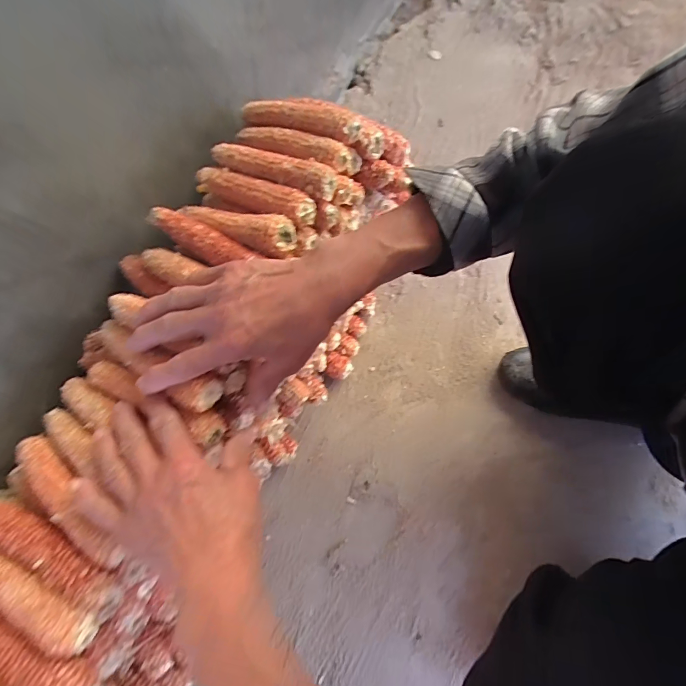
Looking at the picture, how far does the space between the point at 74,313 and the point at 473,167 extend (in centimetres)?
38.4

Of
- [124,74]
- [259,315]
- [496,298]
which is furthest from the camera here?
[496,298]

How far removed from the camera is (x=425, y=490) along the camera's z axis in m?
0.473

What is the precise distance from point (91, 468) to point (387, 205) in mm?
386

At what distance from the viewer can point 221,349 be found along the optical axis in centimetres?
27.0

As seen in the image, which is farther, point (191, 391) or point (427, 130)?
point (427, 130)

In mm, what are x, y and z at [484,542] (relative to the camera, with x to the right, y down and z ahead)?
(163, 231, 451)

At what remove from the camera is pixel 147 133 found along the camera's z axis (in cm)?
36.8

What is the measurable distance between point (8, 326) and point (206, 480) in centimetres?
23.2

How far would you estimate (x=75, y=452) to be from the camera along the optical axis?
0.311m

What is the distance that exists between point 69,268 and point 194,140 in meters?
0.182

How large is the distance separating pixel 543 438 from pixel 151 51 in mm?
579

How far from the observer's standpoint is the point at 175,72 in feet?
1.209

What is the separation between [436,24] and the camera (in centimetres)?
69.4

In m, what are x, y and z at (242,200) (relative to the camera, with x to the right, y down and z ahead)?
(-0.095, -0.134, 0.366)

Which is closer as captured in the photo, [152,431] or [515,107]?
[152,431]

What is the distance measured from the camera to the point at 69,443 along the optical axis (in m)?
0.316

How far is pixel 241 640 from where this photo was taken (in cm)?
19.7

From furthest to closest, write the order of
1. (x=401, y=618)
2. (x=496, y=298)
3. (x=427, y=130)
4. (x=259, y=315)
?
1. (x=427, y=130)
2. (x=496, y=298)
3. (x=401, y=618)
4. (x=259, y=315)

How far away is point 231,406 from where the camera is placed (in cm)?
33.2

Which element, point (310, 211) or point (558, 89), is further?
point (558, 89)

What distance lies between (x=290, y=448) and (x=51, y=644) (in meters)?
0.258

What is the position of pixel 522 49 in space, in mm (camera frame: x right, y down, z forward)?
(320, -523, 694)
